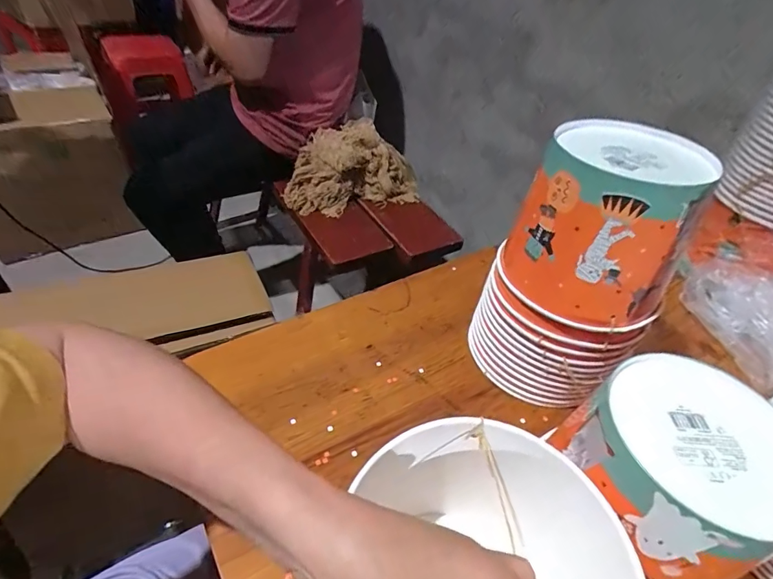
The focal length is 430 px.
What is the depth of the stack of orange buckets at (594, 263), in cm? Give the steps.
Edges: (648, 126), (525, 402)
Actual size ~ 30.2 cm
Apparent size = sqrt((648 - 525)**2 + (402 - 126)**2) = 302 px
Distance = focal length * actual size / apparent size = 430 * 30.2 / 302 = 43.0 cm
